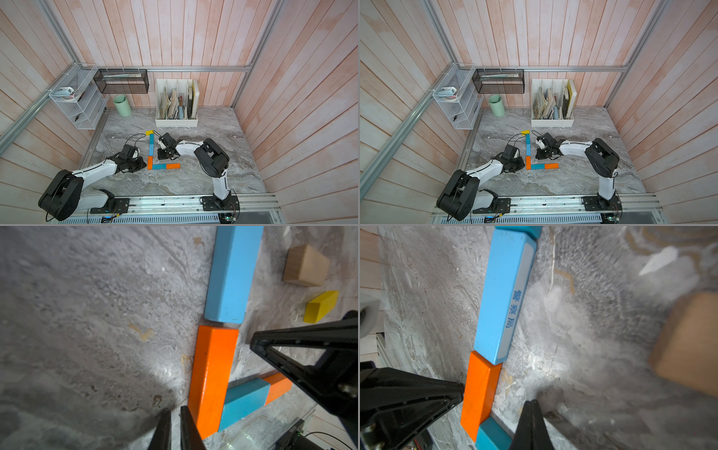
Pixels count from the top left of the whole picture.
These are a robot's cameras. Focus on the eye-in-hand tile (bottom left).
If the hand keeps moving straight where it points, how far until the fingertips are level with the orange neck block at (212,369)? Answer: ~9 mm
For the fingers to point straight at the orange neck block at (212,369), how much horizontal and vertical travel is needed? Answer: right 26 mm, up 30 mm
